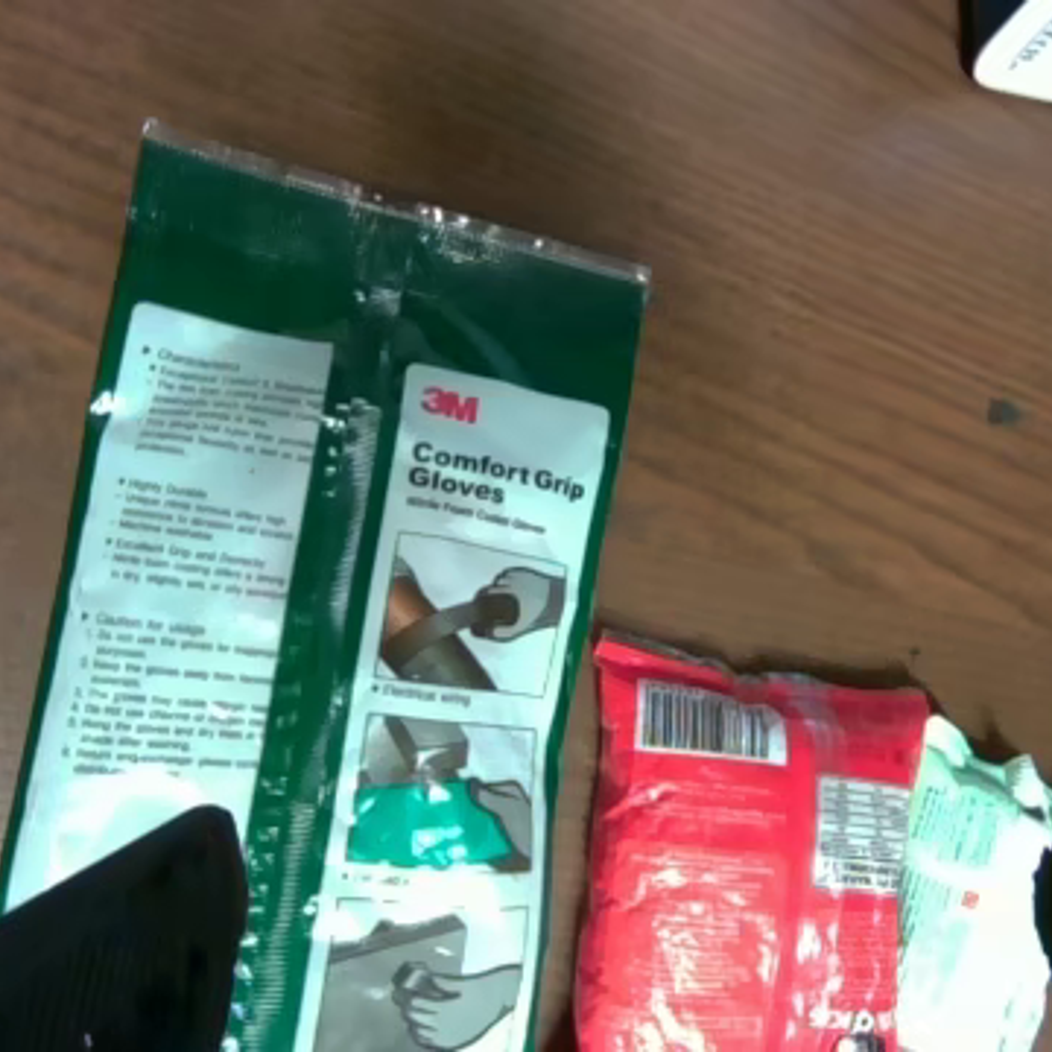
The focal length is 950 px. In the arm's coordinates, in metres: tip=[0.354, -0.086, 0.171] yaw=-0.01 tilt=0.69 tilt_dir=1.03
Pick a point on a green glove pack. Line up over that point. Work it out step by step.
Green glove pack: at (366, 375)
Going straight down, the gripper lands at: (384, 732)
Gap right in the picture ≈ -0.009 m
Gap up in the picture ≈ 0.094 m
Picture right, in the arm's axes = (cos(yaw), sin(yaw)) = (cos(-0.01), sin(-0.01)) = (1.000, -0.010)
Picture up, in the arm's axes = (-sin(yaw), cos(yaw)) = (0.010, 1.000)
Move = gap right · picture right + gap up · picture up = -0.009 · (1.000, -0.010) + 0.094 · (0.010, 1.000) = (-0.008, 0.094) m
Goal = tip + move = (0.354, -0.086) + (-0.008, 0.094) = (0.346, 0.008) m
Length of the move = √((-0.008)² + 0.094²) = 0.094 m
Lined up before the move (within 0.02 m)? 0.094 ≥ 0.02, so no
